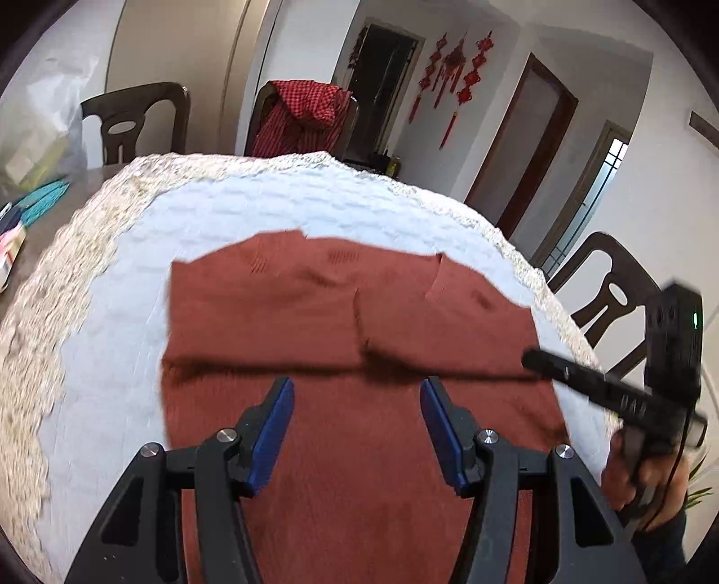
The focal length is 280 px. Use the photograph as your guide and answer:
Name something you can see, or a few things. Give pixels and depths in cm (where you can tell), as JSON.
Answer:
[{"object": "red checked cloth", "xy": [310, 112], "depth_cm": 72.9}, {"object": "rust-red knitted sweater", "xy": [351, 404], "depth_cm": 17.0}, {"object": "white quilted round table", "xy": [113, 315]}]

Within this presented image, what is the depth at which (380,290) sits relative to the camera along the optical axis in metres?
0.260

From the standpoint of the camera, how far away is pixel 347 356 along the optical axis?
7.60 inches

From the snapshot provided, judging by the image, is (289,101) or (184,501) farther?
(289,101)

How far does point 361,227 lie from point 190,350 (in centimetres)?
26.3

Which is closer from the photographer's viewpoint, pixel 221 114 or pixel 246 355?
pixel 246 355

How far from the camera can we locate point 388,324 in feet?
0.741

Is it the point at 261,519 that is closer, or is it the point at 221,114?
the point at 261,519

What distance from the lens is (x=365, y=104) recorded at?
9.916ft

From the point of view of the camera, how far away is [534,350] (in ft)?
0.529

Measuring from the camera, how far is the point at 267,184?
37.5cm

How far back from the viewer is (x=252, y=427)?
0.080 meters

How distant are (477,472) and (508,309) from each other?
11.44 inches

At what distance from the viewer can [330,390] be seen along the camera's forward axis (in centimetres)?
17.3

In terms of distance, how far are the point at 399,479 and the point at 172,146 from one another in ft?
2.615

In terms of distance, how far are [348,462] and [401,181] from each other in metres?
3.326

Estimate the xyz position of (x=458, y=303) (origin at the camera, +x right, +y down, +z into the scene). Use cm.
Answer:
(11.1, -0.6, 28.2)

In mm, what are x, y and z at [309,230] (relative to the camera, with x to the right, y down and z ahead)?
(-52, -91, 312)
